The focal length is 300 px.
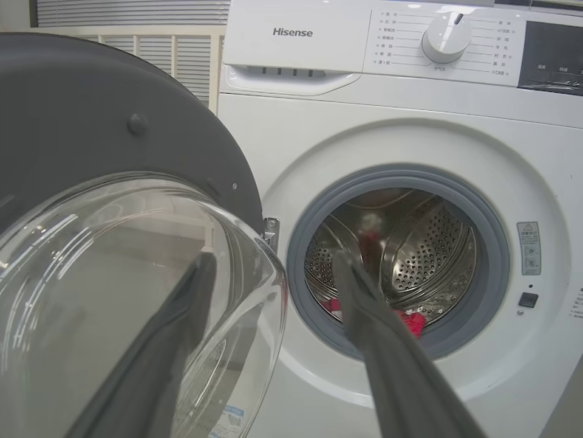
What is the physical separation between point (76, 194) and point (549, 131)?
51.5 centimetres

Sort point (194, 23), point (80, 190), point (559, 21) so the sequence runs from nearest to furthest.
point (80, 190)
point (559, 21)
point (194, 23)

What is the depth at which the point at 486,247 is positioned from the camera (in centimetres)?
44.3

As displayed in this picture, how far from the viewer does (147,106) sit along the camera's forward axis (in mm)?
202

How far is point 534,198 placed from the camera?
41.6 centimetres

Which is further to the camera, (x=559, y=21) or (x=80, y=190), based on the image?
(x=559, y=21)

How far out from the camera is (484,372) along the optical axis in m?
0.481

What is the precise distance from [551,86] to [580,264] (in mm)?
243

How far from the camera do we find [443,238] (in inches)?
30.45

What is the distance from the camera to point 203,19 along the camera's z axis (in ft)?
4.066

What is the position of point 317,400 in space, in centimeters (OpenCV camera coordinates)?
(4.9, 33.8, 52.9)

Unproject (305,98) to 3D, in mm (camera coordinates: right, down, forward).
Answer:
(19, -169, 424)

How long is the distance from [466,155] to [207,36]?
3.879 ft

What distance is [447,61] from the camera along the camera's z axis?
38.8cm

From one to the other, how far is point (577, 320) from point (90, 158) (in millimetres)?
625

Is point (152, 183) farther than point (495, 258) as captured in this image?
No

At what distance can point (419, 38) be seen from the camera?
39.4 centimetres

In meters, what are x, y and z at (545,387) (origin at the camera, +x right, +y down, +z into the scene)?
(0.403, 0.267, 0.454)

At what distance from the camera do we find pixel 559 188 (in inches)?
15.55

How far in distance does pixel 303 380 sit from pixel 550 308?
408 mm

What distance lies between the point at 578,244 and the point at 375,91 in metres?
0.346

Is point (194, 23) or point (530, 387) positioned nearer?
point (530, 387)

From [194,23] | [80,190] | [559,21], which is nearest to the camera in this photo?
[80,190]
